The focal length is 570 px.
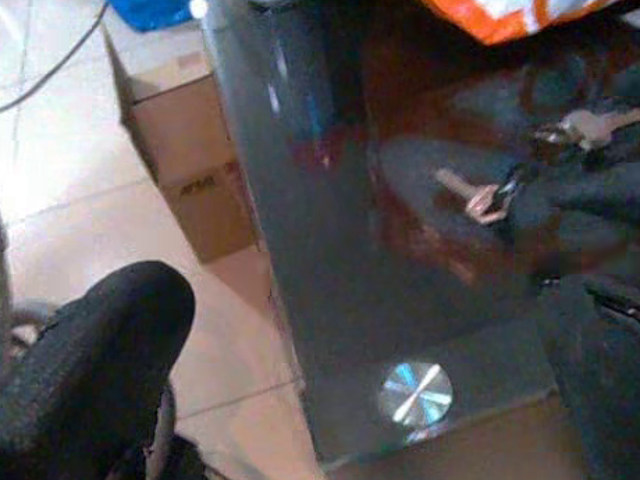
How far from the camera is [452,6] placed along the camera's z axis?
0.34 meters

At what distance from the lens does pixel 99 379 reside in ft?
0.23

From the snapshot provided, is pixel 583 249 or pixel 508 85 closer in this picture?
pixel 583 249

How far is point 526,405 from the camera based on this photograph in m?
0.24

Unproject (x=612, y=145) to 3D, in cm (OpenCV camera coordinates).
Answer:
(15.6, -5.0, 29.9)

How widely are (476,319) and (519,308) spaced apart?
0.068ft

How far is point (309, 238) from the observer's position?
30.3cm

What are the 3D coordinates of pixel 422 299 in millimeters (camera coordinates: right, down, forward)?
(50, 30, 273)

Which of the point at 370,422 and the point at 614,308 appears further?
the point at 370,422

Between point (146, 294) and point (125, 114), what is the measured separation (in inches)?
30.99

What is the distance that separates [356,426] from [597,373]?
17.1 centimetres

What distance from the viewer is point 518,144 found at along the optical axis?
31.6cm

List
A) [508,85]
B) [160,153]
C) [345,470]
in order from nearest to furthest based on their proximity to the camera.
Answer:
[345,470] → [508,85] → [160,153]

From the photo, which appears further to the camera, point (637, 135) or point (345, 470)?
point (637, 135)

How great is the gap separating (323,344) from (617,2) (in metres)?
0.30

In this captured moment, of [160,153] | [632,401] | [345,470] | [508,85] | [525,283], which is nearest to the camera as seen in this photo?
[632,401]

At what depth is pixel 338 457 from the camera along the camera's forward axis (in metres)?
0.23

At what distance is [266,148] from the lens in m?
0.35

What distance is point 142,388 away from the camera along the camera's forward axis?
3.24 inches

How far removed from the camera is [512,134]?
321 millimetres

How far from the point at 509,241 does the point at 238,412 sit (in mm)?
658

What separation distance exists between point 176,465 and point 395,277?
0.23 meters

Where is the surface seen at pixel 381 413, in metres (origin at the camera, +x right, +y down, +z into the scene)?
(0.026, 0.075, 0.239)
